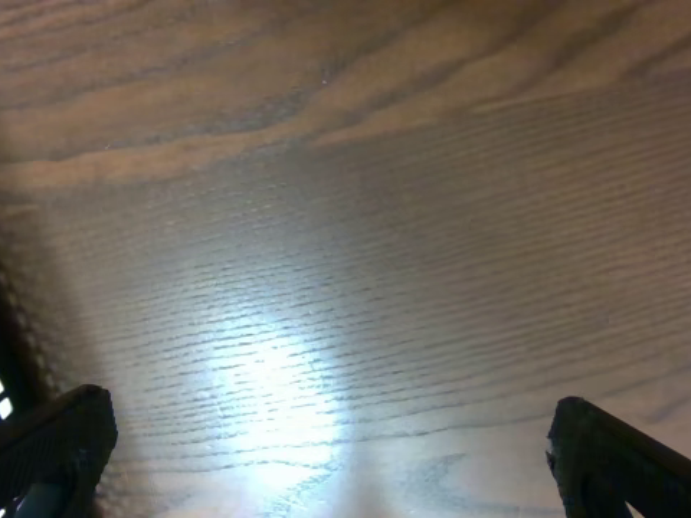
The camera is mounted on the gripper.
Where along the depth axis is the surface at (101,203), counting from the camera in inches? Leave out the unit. 8.9
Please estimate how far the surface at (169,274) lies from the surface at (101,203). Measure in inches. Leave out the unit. 1.9
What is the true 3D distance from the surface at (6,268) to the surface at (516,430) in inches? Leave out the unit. 11.3
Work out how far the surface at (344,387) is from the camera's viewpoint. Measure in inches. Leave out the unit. 10.0
